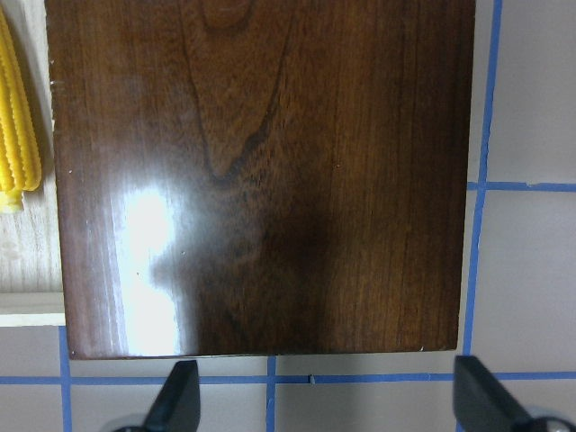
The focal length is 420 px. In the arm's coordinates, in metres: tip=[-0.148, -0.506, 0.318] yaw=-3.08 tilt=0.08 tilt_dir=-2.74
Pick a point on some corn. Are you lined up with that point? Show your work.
Corn: at (22, 146)
Going straight down, the gripper lands at: (297, 286)
Gap right in the image ≈ -0.246 m
Gap up in the image ≈ 0.109 m
Image right, in the arm's axes = (cos(yaw), sin(yaw)) = (cos(-3.08), sin(-3.08)) = (-0.998, -0.062)
Image up, in the arm's axes = (-sin(yaw), cos(yaw)) = (0.062, -0.998)
Move = gap right × image right + gap up × image up = -0.246 × (-0.998, -0.062) + 0.109 × (0.062, -0.998) = (0.252, -0.094) m
Goal = tip + move = (-0.148, -0.506) + (0.252, -0.094) = (0.104, -0.600) m
Distance to move = √(0.252² + (-0.094)²) = 0.269 m
Lined up (within 0.02 m)? 0.269 ≥ 0.02, so no
